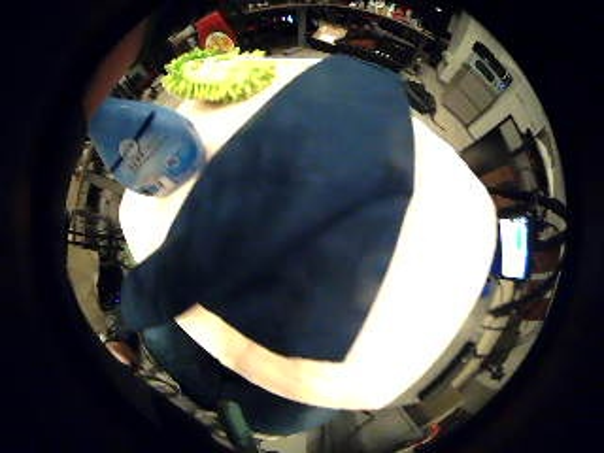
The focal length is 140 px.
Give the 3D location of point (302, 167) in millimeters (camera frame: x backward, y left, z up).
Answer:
(-78, 2, 29)

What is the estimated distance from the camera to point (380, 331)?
0.359 feet

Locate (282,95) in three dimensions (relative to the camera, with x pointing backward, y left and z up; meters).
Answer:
(-0.092, 0.020, 0.101)

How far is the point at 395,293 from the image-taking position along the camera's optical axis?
4.58 inches

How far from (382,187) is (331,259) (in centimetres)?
6.8

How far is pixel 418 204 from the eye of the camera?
0.129m

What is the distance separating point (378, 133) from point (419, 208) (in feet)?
0.322

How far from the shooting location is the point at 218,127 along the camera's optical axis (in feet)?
0.478

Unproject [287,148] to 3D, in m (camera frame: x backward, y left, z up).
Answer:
(-0.079, 0.011, 0.042)

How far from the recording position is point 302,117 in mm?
82

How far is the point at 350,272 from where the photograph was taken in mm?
109

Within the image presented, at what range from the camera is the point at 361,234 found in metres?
0.114

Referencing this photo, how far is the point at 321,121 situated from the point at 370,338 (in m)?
0.197

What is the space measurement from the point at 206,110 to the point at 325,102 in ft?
0.653

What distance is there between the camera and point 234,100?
151 millimetres

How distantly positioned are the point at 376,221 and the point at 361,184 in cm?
4.4

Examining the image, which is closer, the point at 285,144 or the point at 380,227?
the point at 285,144

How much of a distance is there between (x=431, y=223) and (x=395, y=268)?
68 mm

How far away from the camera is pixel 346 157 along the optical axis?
80 millimetres

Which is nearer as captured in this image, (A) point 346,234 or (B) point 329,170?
(B) point 329,170
